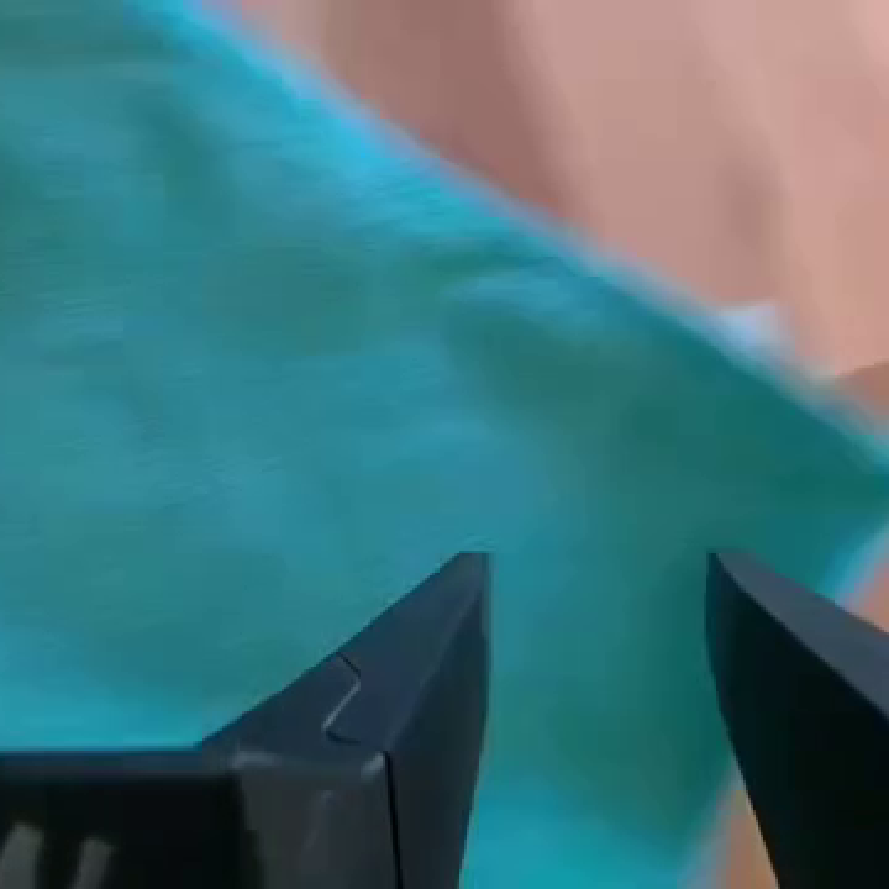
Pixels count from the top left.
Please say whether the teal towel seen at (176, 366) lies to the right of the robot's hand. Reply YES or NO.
NO
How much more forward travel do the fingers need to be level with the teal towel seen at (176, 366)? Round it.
0.04 m from the fingertips.
